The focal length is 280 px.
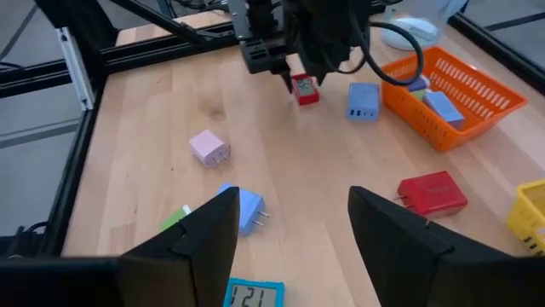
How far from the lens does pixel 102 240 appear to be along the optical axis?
13.88 inches

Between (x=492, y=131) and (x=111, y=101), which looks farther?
(x=111, y=101)

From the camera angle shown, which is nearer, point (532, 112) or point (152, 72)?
point (532, 112)

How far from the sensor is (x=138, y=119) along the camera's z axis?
487 mm

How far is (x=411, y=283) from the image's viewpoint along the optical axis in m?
0.07

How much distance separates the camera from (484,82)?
14.89 inches

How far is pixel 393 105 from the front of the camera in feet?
1.37

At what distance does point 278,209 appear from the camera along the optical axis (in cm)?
35.1

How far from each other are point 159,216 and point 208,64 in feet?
1.10

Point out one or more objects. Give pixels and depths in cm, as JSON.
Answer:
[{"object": "small red clock", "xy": [304, 89], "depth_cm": 46.6}, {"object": "blue block", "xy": [363, 101], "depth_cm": 41.4}]

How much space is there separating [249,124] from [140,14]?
0.31 m

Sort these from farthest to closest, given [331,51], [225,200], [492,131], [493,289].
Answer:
[492,131], [331,51], [225,200], [493,289]

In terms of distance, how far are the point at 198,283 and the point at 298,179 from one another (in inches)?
12.44

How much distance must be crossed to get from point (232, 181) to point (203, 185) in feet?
0.14

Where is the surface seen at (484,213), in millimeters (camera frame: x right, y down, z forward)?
(247, 71, 317)

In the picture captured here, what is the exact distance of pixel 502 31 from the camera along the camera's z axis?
75.02 inches

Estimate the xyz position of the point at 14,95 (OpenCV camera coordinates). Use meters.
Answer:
(-0.537, -0.119, 0.575)

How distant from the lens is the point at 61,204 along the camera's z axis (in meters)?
0.39
